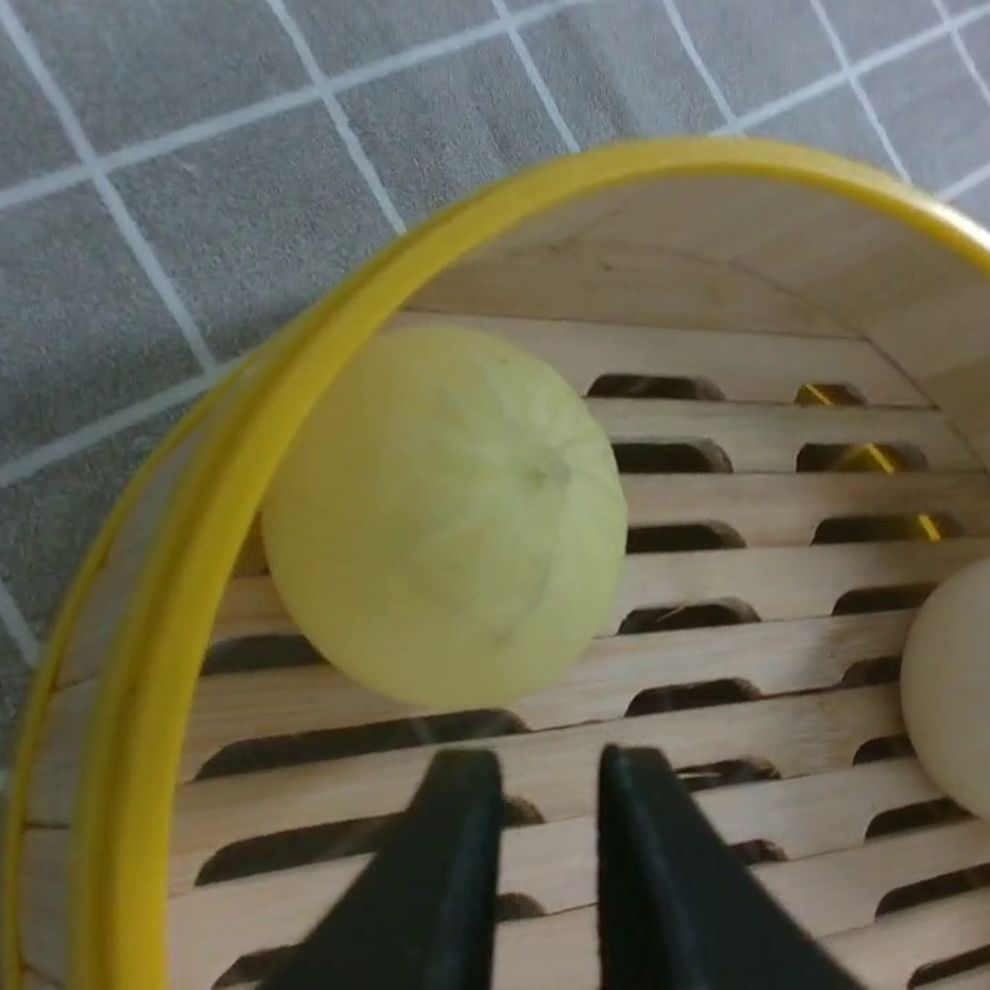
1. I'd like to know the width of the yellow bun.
About 49mm, judging by the image.
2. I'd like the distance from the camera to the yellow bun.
151mm, roughly.
